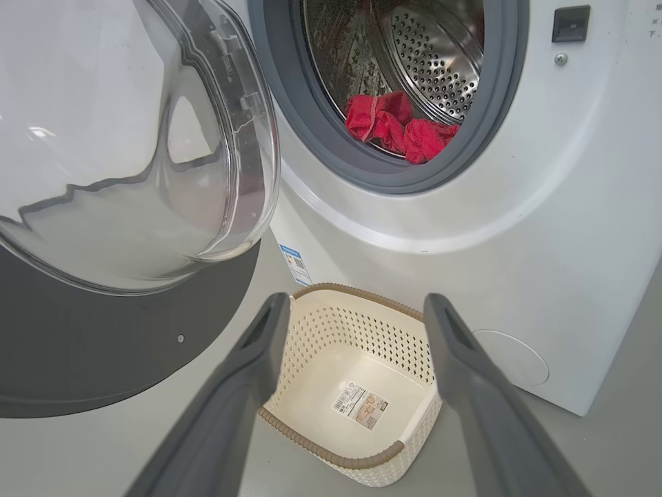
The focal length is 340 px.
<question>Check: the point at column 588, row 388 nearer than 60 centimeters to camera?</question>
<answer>Yes.</answer>
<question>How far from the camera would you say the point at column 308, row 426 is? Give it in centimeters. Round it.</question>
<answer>51 centimeters.</answer>
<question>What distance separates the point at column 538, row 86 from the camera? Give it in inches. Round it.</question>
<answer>10 inches.</answer>
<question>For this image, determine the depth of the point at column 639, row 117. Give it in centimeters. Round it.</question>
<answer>21 centimeters.</answer>
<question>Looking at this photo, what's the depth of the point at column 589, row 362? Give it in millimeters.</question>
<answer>350 millimeters.</answer>
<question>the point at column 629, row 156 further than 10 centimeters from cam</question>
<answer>Yes.</answer>
